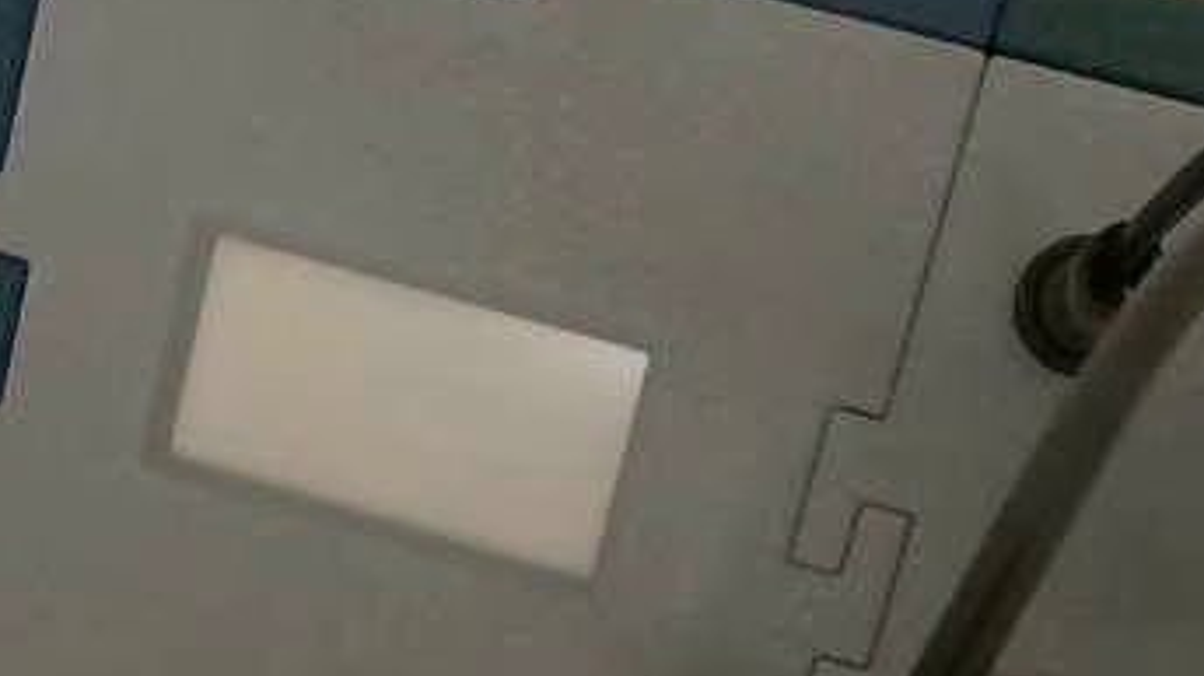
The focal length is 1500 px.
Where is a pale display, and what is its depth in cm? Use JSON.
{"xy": [400, 411], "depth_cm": 15.3}
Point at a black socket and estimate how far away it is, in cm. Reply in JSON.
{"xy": [1065, 302], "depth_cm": 14.0}
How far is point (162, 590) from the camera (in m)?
0.158
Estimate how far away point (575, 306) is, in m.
0.150
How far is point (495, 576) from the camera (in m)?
0.154
